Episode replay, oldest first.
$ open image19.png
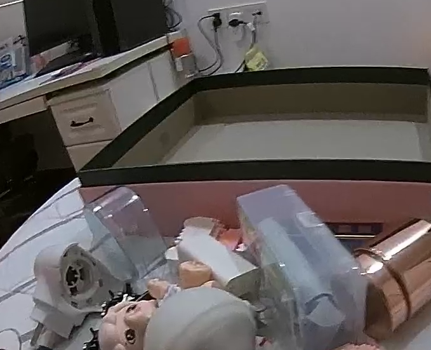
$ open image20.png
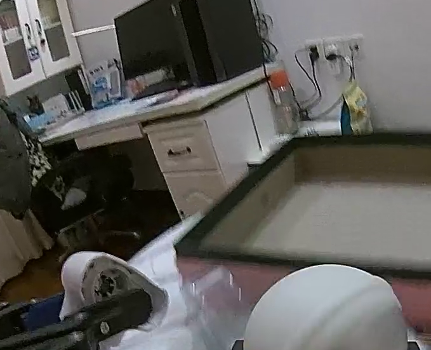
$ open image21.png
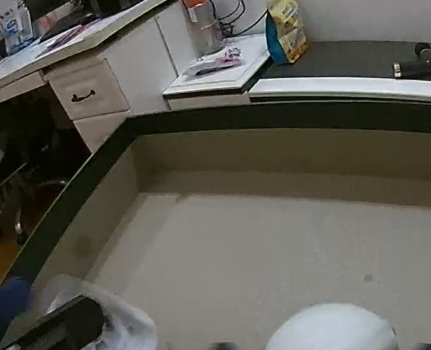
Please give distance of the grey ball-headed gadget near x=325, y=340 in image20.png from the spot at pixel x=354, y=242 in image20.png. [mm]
That's roughly 256 millimetres.
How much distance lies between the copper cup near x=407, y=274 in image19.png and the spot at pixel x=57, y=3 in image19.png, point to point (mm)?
The distance is about 1903 millimetres.
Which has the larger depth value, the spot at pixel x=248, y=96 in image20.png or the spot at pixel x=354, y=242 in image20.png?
The spot at pixel x=248, y=96 in image20.png, by depth.
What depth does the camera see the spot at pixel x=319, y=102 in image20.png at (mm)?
I'd estimate 1580 millimetres.
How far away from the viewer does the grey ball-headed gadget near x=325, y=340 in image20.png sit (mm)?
85 millimetres.
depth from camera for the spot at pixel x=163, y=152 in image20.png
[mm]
I'd say 1472 millimetres.
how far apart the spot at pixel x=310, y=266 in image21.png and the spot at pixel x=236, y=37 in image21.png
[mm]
Roughly 1317 millimetres.
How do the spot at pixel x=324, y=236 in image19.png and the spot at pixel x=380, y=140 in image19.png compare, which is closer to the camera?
The spot at pixel x=324, y=236 in image19.png, by the look of it.
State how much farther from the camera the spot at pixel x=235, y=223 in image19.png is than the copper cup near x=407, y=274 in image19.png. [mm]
Looks like 105 millimetres.
